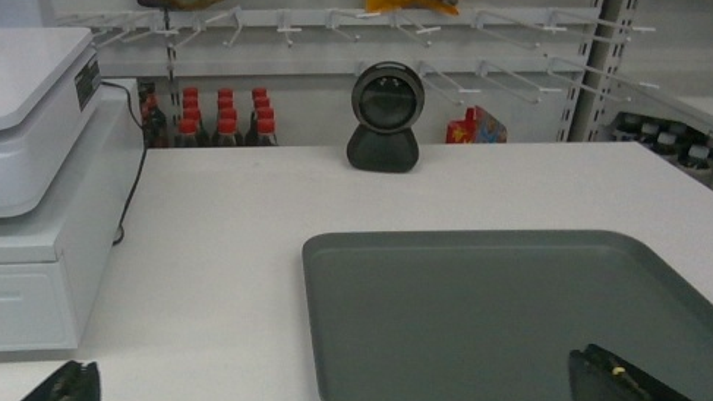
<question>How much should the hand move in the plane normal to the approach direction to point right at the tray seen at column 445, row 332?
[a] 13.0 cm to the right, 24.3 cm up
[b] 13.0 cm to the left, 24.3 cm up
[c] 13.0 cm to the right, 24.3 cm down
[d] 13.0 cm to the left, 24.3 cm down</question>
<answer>c</answer>
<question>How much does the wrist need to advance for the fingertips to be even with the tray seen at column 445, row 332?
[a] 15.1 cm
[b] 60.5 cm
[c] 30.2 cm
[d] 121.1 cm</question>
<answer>c</answer>
